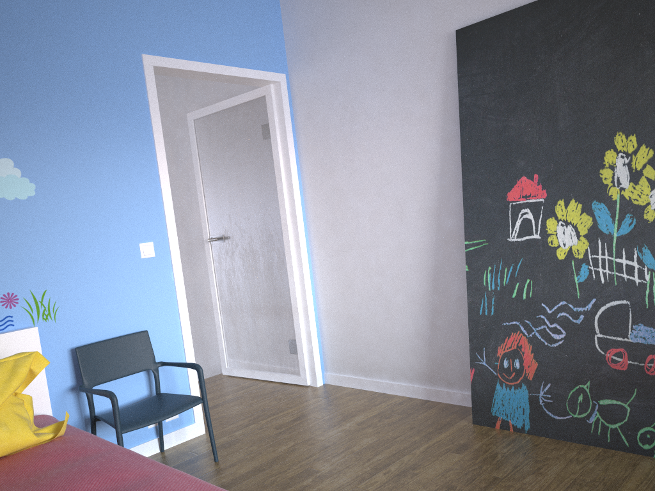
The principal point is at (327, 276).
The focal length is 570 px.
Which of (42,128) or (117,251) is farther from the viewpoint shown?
(117,251)

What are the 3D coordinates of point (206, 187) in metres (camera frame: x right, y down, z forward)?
(-0.93, -0.69, 4.35)

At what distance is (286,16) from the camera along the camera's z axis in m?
3.72

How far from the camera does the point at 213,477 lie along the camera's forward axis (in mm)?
2651

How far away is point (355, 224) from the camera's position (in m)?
3.58

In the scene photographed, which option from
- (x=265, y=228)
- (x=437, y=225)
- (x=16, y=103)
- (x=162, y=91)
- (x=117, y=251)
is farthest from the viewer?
(x=162, y=91)

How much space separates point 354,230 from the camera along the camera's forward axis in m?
3.59

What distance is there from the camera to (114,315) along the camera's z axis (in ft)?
9.52

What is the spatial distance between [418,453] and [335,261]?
1486mm

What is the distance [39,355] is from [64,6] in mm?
1741

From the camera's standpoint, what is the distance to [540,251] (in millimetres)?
2633

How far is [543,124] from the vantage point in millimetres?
2593

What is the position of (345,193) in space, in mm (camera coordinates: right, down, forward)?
(112, -530, 3605)

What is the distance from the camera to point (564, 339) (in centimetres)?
258

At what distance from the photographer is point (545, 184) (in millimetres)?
2600

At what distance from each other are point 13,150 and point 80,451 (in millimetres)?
1470

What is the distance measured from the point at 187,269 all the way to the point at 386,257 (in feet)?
7.38

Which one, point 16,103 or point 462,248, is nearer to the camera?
point 16,103

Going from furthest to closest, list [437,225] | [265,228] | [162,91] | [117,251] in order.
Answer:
[162,91] → [265,228] → [437,225] → [117,251]

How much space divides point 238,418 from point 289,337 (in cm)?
76

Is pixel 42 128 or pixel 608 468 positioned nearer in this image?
pixel 608 468

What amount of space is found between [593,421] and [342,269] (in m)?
1.76

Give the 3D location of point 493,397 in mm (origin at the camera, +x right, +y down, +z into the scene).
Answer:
(833, 609, 2842)
